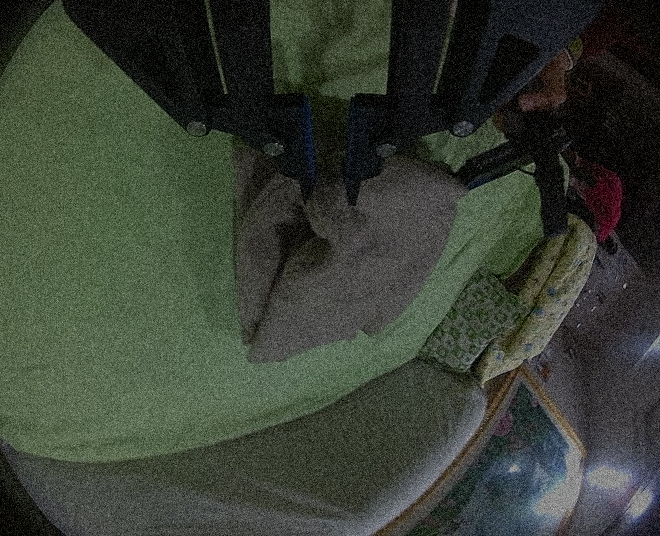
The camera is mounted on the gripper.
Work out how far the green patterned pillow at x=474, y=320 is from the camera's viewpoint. 0.655 meters.
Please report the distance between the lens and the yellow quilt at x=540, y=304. 0.541 meters.
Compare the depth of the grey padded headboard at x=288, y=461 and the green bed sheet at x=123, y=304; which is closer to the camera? The green bed sheet.
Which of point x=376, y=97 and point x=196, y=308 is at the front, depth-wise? Point x=376, y=97.
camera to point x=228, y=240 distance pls 0.187 meters.
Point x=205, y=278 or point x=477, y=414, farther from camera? Point x=477, y=414.
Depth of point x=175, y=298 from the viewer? 0.191 meters.
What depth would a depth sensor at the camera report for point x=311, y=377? 0.446 meters.
